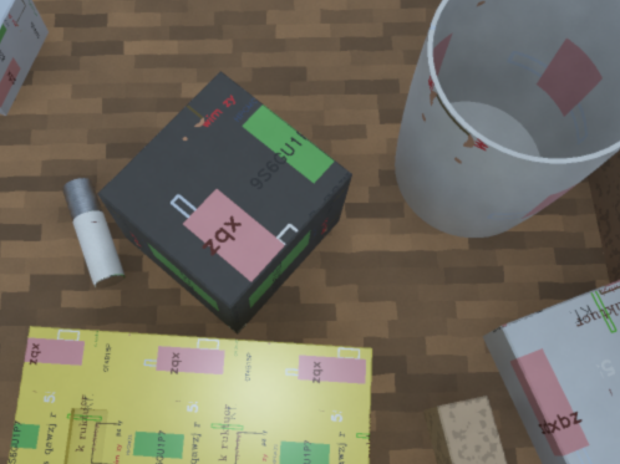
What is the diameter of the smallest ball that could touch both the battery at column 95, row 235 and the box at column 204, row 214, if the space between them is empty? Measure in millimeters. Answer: 6 mm
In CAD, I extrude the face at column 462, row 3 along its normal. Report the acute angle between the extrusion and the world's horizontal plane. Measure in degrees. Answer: 1 degree
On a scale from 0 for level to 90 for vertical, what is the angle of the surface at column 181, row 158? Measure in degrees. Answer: 0 degrees
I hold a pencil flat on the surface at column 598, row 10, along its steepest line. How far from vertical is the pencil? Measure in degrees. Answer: 1 degree
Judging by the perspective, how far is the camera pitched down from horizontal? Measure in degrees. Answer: 70 degrees
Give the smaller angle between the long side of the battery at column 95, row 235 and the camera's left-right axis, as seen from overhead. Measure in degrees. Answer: 68 degrees
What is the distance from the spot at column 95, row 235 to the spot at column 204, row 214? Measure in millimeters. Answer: 67 mm
